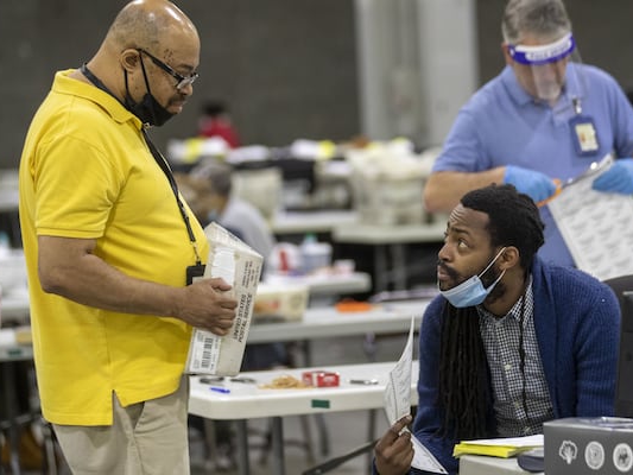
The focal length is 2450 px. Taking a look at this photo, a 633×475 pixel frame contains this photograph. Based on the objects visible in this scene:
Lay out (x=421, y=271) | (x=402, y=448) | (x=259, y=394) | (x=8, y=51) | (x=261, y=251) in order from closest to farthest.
1. (x=402, y=448)
2. (x=259, y=394)
3. (x=261, y=251)
4. (x=421, y=271)
5. (x=8, y=51)

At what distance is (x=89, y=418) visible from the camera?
201 inches

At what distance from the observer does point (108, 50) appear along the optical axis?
523 centimetres

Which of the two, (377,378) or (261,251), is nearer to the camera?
(377,378)

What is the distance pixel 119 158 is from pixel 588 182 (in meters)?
2.39

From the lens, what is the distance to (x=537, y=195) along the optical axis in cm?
693

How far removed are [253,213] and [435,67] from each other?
9674mm

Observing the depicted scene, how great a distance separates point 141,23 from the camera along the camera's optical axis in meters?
5.15

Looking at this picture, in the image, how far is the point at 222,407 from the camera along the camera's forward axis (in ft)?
20.8

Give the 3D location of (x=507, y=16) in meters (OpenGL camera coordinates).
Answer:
(0.58, 0.67, -7.36)

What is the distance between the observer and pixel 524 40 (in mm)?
7218

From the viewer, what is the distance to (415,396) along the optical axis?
6.57m

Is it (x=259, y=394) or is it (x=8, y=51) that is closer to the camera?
(x=259, y=394)

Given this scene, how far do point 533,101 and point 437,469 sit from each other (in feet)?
8.42

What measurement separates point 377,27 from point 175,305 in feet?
62.5

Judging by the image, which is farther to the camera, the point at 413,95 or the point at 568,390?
the point at 413,95

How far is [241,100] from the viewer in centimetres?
3134

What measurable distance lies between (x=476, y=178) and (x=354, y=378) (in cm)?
73

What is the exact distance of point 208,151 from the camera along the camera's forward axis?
19371mm

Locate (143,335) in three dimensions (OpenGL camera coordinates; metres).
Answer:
(-0.37, -0.21, -5.22)

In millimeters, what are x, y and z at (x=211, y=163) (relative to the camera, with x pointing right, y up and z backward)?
(-552, 392, -12928)

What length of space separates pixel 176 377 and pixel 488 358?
711 mm

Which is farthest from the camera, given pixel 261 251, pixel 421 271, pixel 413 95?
pixel 413 95
